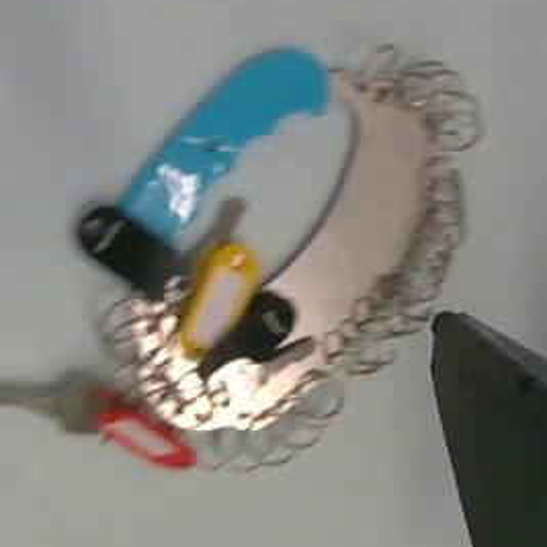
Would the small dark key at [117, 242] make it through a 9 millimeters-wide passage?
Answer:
No.
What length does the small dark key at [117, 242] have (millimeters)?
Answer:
41 millimeters.
